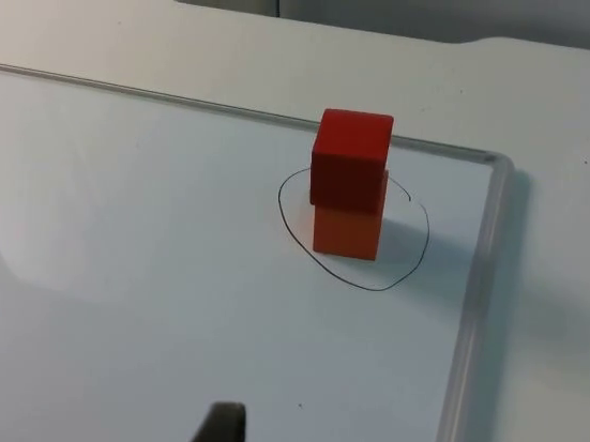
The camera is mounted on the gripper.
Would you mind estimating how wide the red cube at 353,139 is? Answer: roughly 0.048 meters
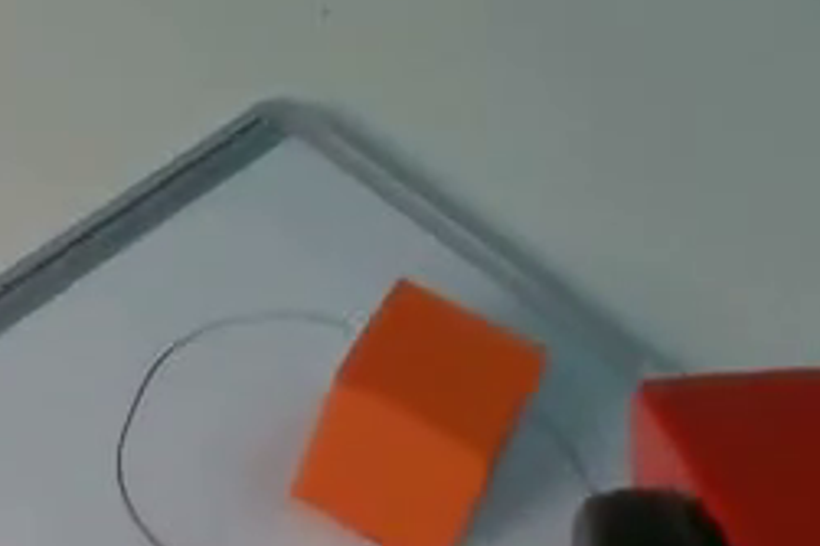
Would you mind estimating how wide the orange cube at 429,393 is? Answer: roughly 0.048 meters
